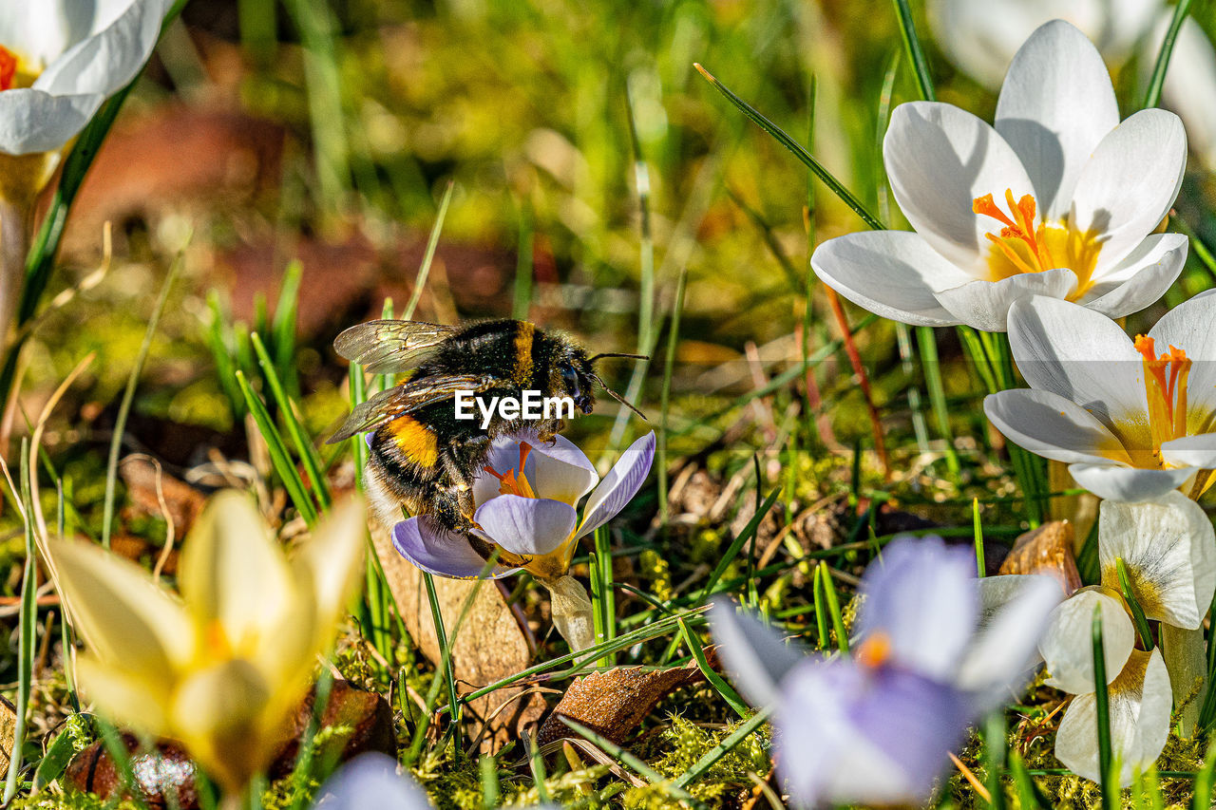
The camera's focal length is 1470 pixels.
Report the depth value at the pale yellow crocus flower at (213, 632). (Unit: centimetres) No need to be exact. 11 cm
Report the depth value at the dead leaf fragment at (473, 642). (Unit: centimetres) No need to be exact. 15 cm
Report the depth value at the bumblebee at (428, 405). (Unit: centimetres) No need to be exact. 14 cm
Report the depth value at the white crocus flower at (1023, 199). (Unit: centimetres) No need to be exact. 15 cm
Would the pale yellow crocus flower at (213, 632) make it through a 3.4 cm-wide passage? Yes
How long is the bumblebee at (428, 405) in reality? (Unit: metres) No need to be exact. 0.03 m
